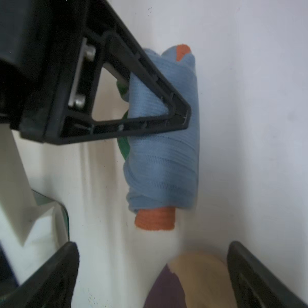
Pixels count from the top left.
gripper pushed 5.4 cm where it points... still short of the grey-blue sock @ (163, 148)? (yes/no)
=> No
